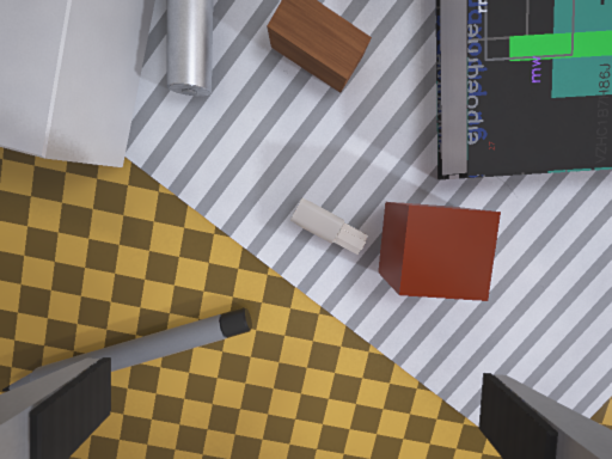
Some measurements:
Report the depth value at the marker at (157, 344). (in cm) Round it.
18 cm
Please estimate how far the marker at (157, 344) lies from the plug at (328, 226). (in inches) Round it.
4 in
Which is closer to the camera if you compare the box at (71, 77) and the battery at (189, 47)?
the box
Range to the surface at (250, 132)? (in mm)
178 mm
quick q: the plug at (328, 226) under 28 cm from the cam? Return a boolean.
true
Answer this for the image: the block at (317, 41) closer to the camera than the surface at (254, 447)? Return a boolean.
true
